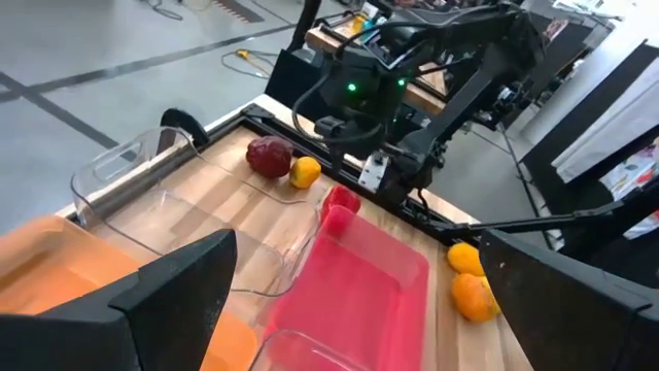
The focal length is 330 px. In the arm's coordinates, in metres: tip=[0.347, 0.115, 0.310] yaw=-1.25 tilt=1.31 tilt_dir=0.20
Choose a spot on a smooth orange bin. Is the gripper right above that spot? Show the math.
Smooth orange bin: at (60, 263)
Going straight down, the gripper lands: below the image
Gap right in the image ~ -0.208 m
Gap up in the image ~ 0.168 m
Image right, in the arm's axes = (cos(yaw), sin(yaw)) = (cos(-1.25), sin(-1.25)) = (0.315, -0.949)
Image up, in the arm's axes = (-sin(yaw), cos(yaw)) = (0.949, 0.315)
Move = gap right * image right + gap up * image up = -0.208 * (0.315, -0.949) + 0.168 * (0.949, 0.315) = (0.094, 0.250) m
Goal = tip + move = (0.347, 0.115) + (0.094, 0.250) = (0.441, 0.365) m
Length of the move = sqrt(0.094**2 + 0.250**2) = 0.267 m
Lined up (within 0.02 m)? 0.267 >= 0.02, so no
